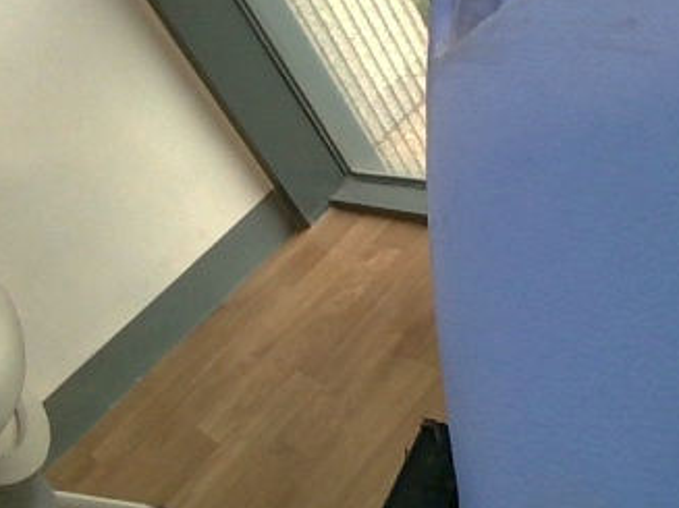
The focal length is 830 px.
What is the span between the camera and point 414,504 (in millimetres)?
72

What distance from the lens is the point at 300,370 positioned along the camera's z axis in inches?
51.63

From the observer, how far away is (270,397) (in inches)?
50.88

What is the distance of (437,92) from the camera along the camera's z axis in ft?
0.30
